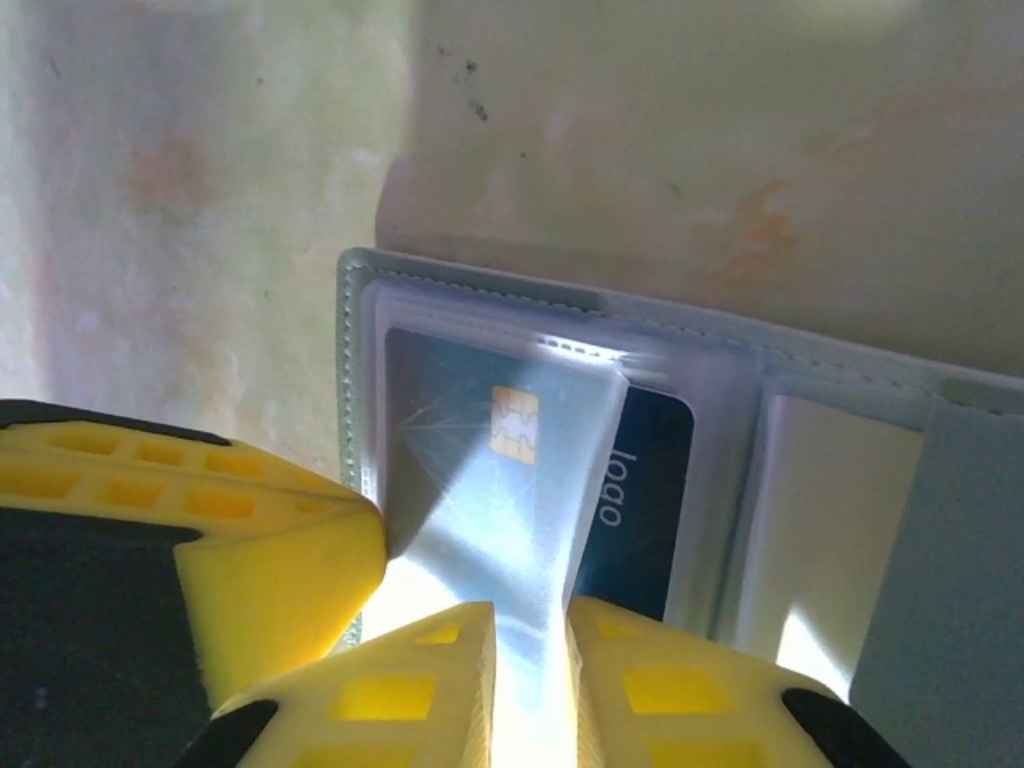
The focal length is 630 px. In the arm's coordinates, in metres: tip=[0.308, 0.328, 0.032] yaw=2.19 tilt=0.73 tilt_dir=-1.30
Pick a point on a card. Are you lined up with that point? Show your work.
Card: at (631, 543)
Spot straight below the gripper: (548, 614)
Error right in the image ≈ 0.014 m
Error up in the image ≈ 0.016 m
Image right, in the arm's axes = (cos(yaw), sin(yaw)) = (cos(2.19), sin(2.19)) = (-0.580, 0.814)
Image up, in the arm's axes = (-sin(yaw), cos(yaw)) = (-0.814, -0.580)
Move = error right × image right + error up × image up = 0.014 × (-0.580, 0.814) + 0.016 × (-0.814, -0.580) = (-0.021, 0.002) m
New position = tip + move = (0.308, 0.328) + (-0.021, 0.002) = (0.287, 0.330) m
Distance to move = √((-0.021)² + 0.002²) = 0.021 m
Lined up (within 0.02 m)? 0.021 ≥ 0.02, so no
